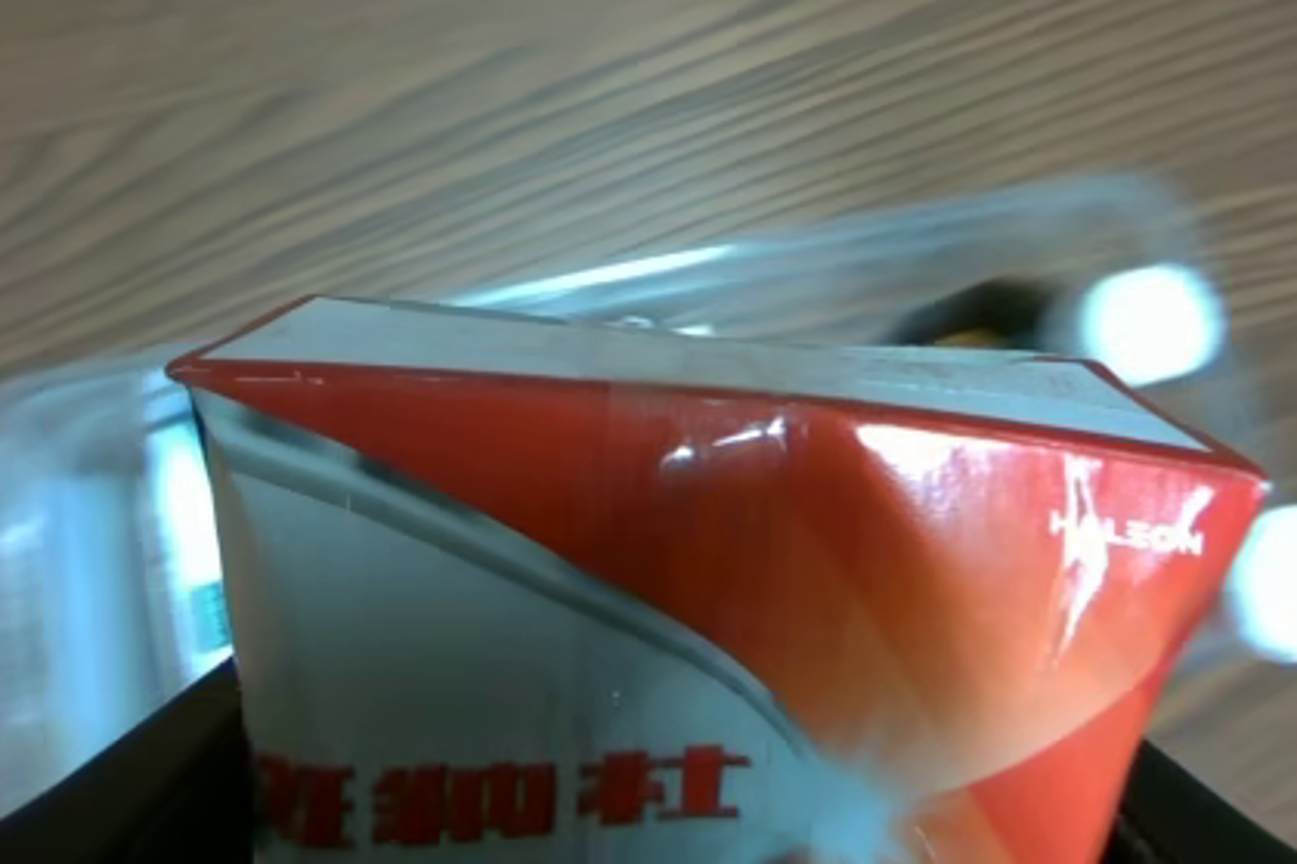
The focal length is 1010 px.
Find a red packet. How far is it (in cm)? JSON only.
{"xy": [694, 599], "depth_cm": 6.1}
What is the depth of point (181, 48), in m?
0.346
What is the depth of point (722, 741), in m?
0.063
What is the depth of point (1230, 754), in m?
0.359
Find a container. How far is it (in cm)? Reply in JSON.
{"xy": [91, 630], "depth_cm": 30.8}
